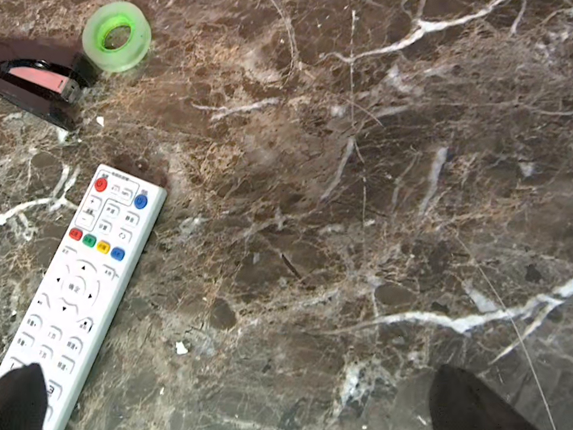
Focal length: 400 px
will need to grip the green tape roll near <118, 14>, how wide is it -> 5.0 centimeters
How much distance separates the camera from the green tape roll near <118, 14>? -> 30.4 centimeters
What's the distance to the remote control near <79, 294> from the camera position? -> 23.8 centimeters
